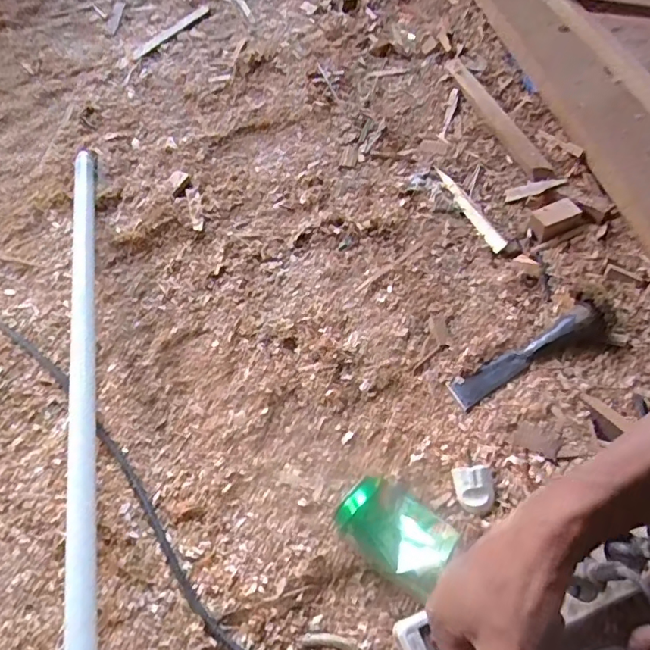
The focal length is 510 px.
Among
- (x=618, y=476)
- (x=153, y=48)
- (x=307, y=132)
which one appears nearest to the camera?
(x=618, y=476)

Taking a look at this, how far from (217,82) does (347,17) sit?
0.925 ft

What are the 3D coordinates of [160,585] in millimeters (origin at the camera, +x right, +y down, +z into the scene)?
(-149, 238, 466)

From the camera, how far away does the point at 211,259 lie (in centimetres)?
66.6

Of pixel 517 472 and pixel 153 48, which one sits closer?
pixel 517 472

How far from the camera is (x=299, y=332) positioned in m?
0.605

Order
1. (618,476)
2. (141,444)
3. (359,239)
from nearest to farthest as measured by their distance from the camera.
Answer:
(618,476) < (141,444) < (359,239)

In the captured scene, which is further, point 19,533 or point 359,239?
point 359,239

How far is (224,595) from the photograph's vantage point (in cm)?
46.0

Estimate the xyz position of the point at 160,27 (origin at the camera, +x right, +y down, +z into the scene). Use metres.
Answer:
(-0.323, -0.586, 1.009)

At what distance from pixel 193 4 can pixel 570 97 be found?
0.779m

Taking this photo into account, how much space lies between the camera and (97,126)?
824 mm

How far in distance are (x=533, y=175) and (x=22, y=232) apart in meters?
0.708

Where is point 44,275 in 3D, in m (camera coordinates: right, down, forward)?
(-0.366, -0.065, 0.669)

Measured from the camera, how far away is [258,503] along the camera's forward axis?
1.665 ft

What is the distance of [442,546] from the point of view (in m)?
0.443

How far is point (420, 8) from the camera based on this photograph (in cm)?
95.7

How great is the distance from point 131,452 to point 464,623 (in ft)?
1.258

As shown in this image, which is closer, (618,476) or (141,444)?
(618,476)

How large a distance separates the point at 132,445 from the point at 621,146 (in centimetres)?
70.2

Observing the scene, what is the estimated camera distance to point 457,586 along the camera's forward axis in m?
0.302

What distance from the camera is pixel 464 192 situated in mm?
686

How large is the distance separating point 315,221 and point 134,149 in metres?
0.325
